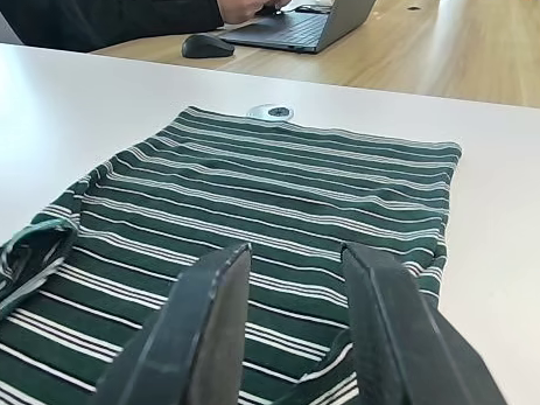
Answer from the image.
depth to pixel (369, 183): 31.3 cm
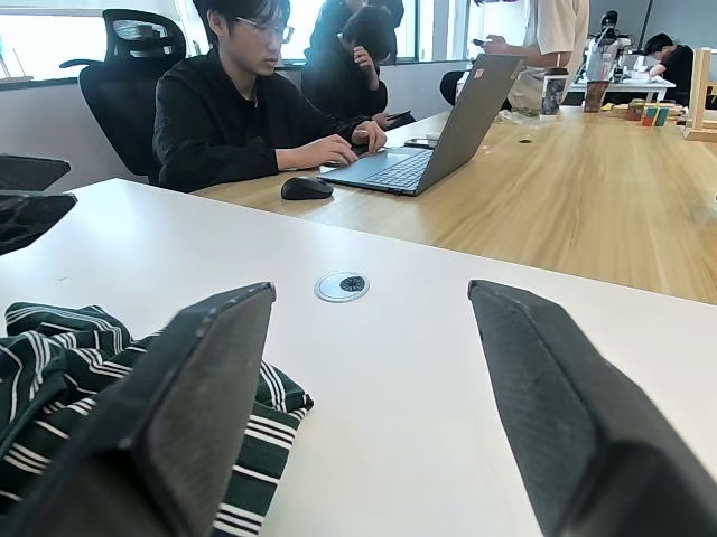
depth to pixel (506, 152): 92.9 cm
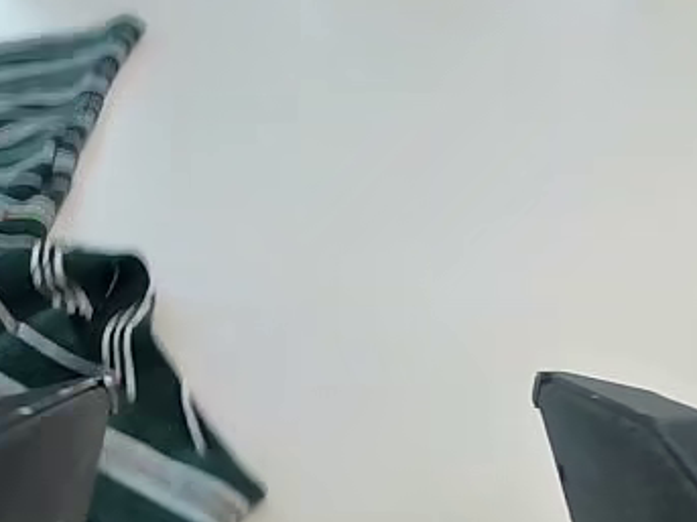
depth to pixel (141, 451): 14.9 cm
